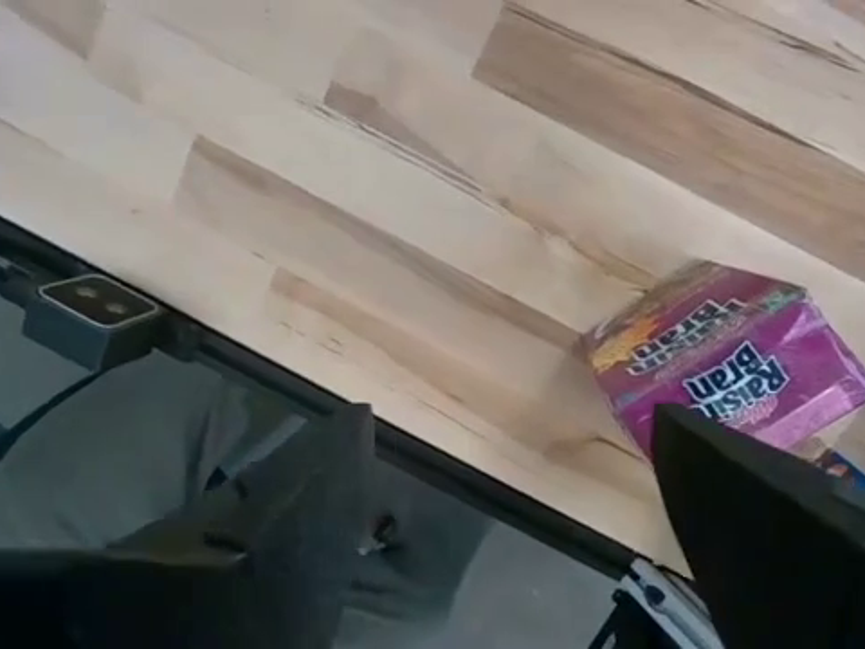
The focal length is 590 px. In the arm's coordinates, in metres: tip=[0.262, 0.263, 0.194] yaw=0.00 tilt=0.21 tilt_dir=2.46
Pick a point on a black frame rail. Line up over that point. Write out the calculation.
Black frame rail: at (236, 352)
Where the gripper would land: (550, 276)
Gap right in the image ≈ -0.174 m
Gap up in the image ≈ -0.048 m
Image right, in the arm's axes = (cos(yaw), sin(yaw)) = (cos(0.00), sin(0.00)) = (1.000, 0.000)
Image up, in the arm's axes = (-sin(yaw), cos(yaw)) = (0.000, 1.000)
Move = gap right × image right + gap up × image up = -0.174 × (1.000, 0.000) + (-0.048) × (0.000, 1.000) = (-0.174, -0.048) m
Target = tip + move = (0.262, 0.263) + (-0.174, -0.048) = (0.088, 0.215) m
Distance to move = √((-0.174)² + (-0.048)²) = 0.180 m
Already lined up (within 0.02 m)? 0.180 ≥ 0.02, so no
